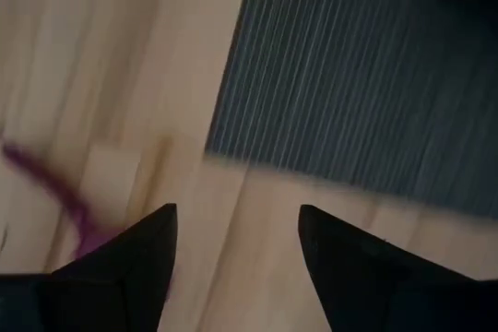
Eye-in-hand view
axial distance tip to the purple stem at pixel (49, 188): 130 mm
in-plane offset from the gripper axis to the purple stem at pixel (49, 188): left 149 mm / down 45 mm
